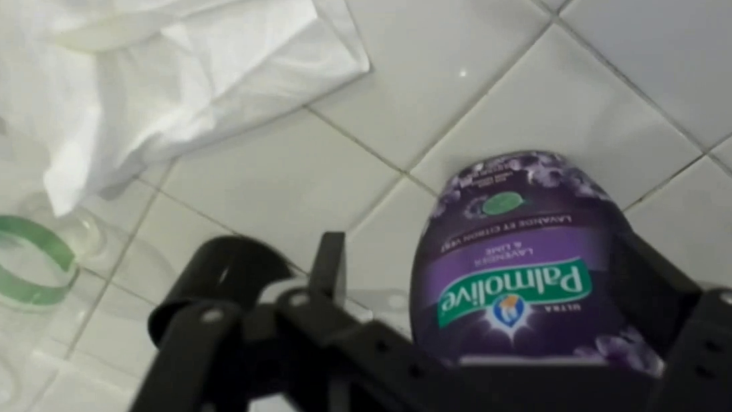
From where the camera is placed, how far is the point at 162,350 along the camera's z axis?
0.327 ft

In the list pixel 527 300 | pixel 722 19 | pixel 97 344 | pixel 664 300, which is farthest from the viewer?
pixel 97 344

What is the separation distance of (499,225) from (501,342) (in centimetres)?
6.2

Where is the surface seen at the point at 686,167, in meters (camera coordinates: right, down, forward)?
(0.171, -0.021, 0.254)

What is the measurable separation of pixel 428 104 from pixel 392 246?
0.104 m

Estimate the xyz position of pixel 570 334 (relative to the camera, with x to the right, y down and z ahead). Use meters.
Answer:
(0.070, 0.044, 0.167)

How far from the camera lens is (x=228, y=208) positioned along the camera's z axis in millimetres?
321

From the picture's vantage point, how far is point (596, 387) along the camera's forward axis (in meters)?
0.089

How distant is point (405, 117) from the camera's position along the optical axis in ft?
0.859

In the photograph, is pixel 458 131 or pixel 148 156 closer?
pixel 458 131

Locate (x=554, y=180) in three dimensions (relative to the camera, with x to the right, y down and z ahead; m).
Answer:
(0.091, -0.013, 0.234)

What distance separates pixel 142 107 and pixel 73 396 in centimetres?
32.5

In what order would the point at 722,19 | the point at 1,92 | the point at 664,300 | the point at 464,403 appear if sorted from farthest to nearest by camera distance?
1. the point at 1,92
2. the point at 722,19
3. the point at 664,300
4. the point at 464,403

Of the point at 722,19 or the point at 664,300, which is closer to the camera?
the point at 664,300

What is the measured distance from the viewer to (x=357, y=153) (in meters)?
0.281

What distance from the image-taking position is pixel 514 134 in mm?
259

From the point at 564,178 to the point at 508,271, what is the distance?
0.065 metres

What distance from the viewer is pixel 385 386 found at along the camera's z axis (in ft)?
0.270

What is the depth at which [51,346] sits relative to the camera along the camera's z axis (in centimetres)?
45.5

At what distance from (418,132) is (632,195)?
0.415ft

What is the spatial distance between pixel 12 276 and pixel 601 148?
36.8 cm

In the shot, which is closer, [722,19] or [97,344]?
[722,19]

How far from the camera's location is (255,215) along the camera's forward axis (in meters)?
0.321
